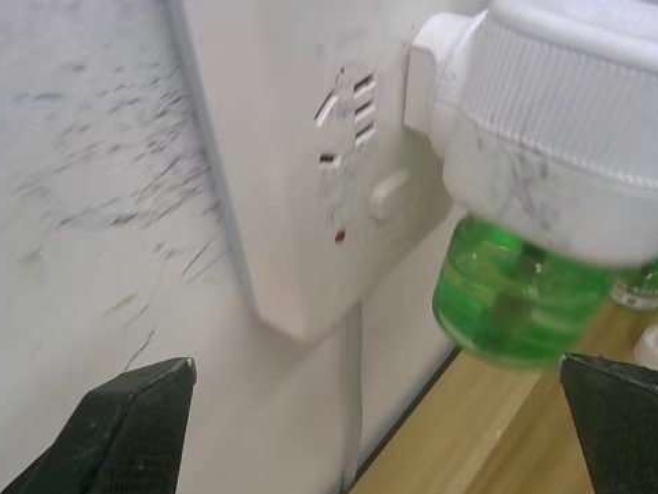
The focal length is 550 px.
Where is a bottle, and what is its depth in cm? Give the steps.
Pixel: (513, 301)
Edge pixels: (441, 272), (586, 329)
Size in pixels = √((586 − 441)² + (329 − 272)²) = 156 px
Actual size ≈ 4.2 cm
Distance from the camera = focal length × actual size / size in pixels = 550 × 4.2 / 156 = 14.8 cm
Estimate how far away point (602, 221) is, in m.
0.105
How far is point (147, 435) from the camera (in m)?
0.078
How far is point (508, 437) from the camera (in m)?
0.325
